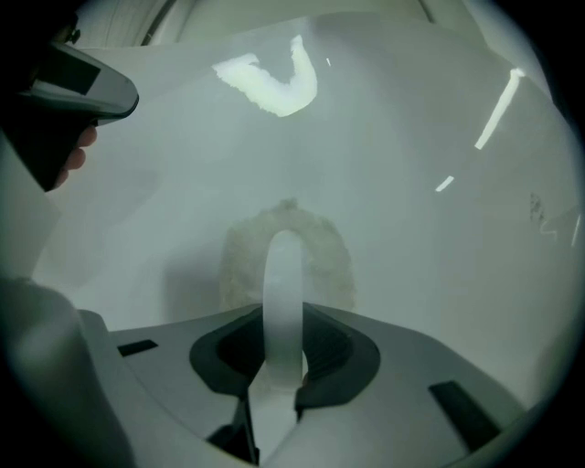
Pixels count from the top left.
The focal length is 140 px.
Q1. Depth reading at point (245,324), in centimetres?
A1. ~6.8cm

